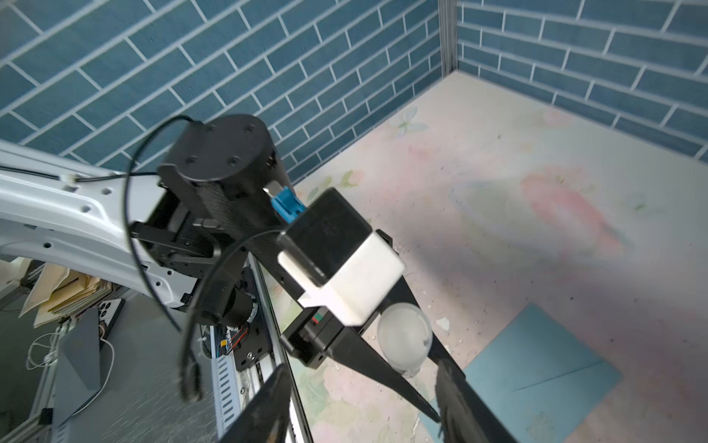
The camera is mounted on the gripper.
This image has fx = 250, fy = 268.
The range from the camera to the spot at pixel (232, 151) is 0.152 m.
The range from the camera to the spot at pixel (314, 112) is 0.650 m.
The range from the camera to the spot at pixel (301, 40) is 0.543 m.
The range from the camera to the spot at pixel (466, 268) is 0.417 m.
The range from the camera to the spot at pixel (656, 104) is 0.416 m.
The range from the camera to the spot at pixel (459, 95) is 0.653 m.
